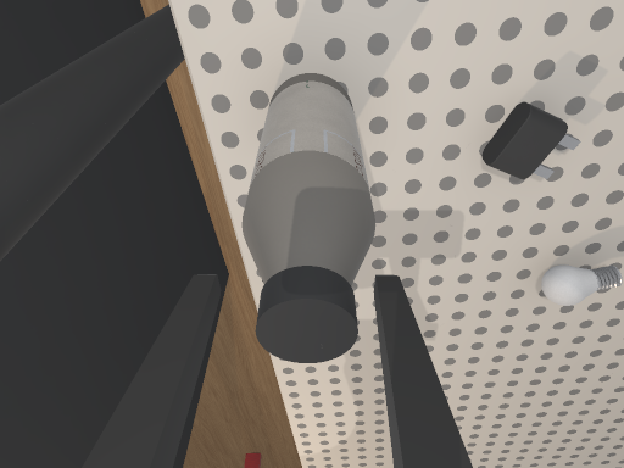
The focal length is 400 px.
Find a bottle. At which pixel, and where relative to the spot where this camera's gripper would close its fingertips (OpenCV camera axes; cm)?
(308, 221), offset (0.4, -1.9, 0.4)

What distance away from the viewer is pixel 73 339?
1.862 feet

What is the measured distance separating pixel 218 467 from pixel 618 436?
7.659 ft

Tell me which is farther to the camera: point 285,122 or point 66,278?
point 66,278

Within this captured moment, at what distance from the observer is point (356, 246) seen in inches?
5.36

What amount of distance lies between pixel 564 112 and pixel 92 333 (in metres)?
0.650

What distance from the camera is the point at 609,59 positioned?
0.733ft

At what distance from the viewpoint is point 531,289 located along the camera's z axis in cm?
33.7

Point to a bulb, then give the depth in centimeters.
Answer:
(578, 283), 29.6 centimeters

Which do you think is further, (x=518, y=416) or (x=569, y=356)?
(x=518, y=416)

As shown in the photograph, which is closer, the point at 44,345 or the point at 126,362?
the point at 44,345

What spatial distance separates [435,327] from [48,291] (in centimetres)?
48.6

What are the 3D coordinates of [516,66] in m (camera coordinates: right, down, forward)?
(0.115, -0.094, 0.226)

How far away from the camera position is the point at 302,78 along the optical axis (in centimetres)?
22.2

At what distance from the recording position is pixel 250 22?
0.213 m

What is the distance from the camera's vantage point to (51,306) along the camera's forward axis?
53.0 cm

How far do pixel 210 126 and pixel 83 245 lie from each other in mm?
463

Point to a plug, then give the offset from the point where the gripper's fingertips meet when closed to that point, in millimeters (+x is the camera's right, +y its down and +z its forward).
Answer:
[527, 141], offset (130, -69, 108)

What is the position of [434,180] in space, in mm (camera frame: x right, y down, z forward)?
(83, -36, 272)

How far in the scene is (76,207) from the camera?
1.955ft
